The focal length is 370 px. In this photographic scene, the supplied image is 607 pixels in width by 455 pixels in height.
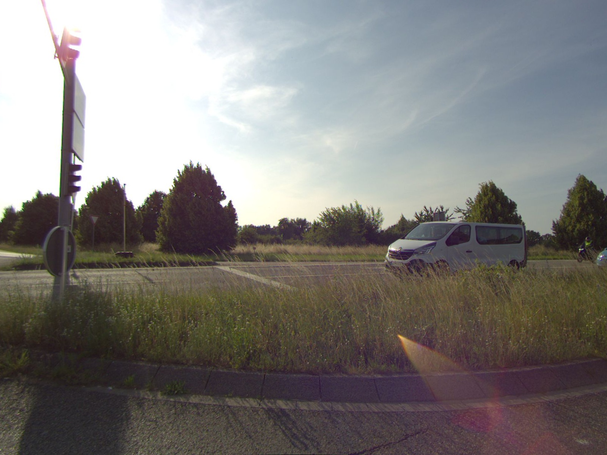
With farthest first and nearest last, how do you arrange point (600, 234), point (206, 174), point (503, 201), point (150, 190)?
point (150, 190) > point (600, 234) > point (503, 201) > point (206, 174)

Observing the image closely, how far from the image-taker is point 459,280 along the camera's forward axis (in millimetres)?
7720

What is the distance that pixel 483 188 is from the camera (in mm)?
40809

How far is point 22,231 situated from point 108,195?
1641cm

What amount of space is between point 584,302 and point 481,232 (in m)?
6.86

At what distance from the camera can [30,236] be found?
47.8 m

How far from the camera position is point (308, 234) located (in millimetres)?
55724

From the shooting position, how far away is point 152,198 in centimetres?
5476

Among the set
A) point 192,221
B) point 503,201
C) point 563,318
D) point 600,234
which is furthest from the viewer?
point 600,234

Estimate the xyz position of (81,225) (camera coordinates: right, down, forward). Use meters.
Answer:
(-23.08, -0.24, 38.58)

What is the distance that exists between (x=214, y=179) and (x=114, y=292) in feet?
95.1

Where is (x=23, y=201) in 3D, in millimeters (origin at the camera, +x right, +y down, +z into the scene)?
(-36487, -3205, 48367)

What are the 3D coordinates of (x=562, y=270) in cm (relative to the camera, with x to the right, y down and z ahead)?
(682, 111, 991)

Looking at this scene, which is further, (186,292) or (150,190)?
(150,190)

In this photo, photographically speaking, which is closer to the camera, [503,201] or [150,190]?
[503,201]

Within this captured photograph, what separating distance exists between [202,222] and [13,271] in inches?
776

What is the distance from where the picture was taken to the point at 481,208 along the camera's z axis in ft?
131

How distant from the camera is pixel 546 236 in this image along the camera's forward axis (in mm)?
48457

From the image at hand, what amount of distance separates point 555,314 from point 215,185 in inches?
1141

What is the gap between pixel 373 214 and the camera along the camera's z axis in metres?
54.9

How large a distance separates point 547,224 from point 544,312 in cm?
5169

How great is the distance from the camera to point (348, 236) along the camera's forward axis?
150 ft

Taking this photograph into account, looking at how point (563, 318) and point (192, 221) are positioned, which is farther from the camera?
point (192, 221)
